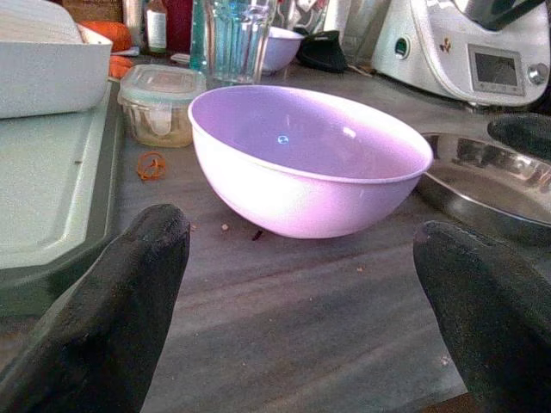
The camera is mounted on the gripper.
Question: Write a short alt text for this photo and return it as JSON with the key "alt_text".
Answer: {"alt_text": "A pale purple bowl on a grey countertop between two dark gripper fingers, with kitchen items behind it"}

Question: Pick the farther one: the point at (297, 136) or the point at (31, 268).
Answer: The point at (297, 136)

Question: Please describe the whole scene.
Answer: A gripper with two dark fingers is facing a pale purple bowl on a grey, streaked countertop. Around it are a tray on the left, a shiny metal dish on the right, and a small lidded container near the back. A white appliance with a screen, glassware and other kitchen items fill the background.

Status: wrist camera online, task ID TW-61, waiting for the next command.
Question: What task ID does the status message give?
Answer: TW-61

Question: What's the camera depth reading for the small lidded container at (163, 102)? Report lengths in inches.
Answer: Roughly 10.0 inches

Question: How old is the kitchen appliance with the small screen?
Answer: The photo doesn't show how old the appliance is, so I can't tell.

